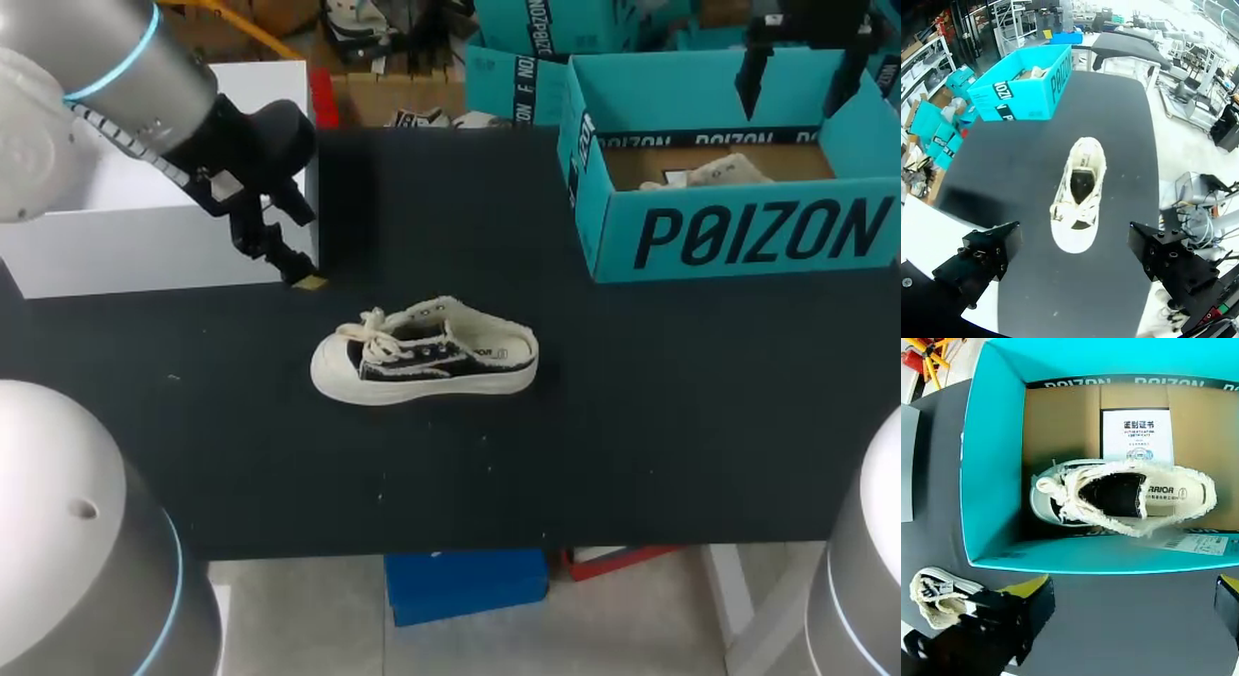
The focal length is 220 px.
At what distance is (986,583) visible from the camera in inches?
16.54

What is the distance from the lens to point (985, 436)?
278 mm

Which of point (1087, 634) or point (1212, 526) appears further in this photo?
point (1087, 634)

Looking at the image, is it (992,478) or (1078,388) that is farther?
(1078,388)

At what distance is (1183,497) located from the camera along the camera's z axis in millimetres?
281

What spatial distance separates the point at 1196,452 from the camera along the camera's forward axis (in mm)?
301

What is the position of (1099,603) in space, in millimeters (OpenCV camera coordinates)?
(42, 164, 357)

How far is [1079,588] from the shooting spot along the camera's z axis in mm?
365

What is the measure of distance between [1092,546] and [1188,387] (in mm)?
301

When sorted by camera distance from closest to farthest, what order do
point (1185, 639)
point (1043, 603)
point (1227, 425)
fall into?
point (1043, 603) < point (1227, 425) < point (1185, 639)

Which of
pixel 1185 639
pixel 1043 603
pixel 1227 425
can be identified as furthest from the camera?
pixel 1185 639

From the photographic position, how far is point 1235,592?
0.230 ft

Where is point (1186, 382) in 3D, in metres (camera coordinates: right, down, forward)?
(0.178, -0.211, 0.291)

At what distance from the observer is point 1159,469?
243 millimetres

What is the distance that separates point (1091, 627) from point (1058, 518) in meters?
0.21

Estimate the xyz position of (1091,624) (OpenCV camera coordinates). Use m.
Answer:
(0.027, 0.210, 0.363)

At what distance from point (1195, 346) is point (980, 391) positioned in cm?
29.6

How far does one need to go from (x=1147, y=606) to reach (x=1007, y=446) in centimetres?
34.3

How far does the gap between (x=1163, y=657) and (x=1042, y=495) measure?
1.194 ft

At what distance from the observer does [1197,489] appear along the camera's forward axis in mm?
265

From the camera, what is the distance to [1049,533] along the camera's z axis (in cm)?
36.4

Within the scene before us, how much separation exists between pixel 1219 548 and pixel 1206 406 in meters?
0.24
